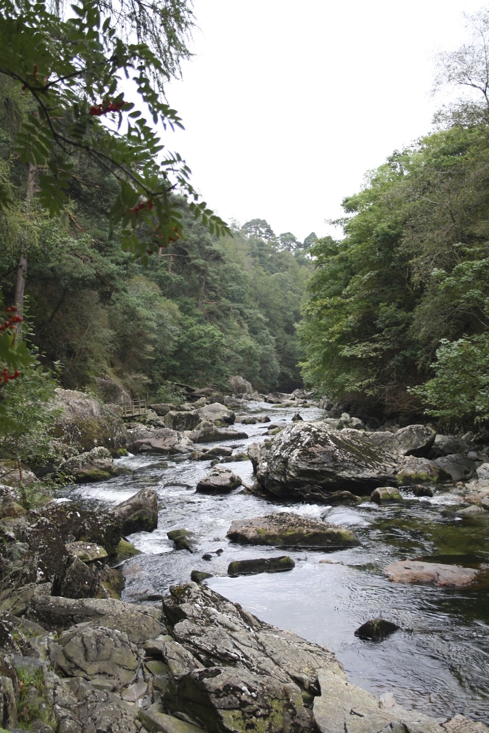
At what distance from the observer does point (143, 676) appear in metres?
3.97

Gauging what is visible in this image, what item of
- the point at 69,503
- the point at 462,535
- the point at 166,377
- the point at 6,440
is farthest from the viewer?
the point at 166,377

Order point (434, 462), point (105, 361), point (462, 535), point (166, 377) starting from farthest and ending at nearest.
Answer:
point (166, 377) > point (105, 361) > point (434, 462) > point (462, 535)

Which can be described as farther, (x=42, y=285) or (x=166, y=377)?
(x=166, y=377)

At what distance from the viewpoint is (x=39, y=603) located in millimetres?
4770

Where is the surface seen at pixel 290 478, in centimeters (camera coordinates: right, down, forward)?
(105, 256, 1149)

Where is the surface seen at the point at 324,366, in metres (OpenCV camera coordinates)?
(3.84, 0.01, 24.14)

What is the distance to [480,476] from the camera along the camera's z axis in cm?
1202

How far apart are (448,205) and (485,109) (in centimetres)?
282

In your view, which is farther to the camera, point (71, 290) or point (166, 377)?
point (166, 377)

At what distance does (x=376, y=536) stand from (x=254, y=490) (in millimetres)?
4079

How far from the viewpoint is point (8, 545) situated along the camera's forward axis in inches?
212

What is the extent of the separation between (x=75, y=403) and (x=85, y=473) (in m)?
3.51

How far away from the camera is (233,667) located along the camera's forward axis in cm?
398

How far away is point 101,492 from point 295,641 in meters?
8.42

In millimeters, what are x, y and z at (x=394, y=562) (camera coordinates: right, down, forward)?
(2212, 2898, 7441)

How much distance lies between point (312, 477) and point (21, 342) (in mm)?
10560

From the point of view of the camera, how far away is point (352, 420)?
70.2 ft

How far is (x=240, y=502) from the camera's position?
37.9 ft

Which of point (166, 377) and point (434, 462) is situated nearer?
point (434, 462)

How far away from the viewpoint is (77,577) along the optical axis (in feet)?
18.4

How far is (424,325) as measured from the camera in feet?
52.1

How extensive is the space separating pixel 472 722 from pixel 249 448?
11.0 metres
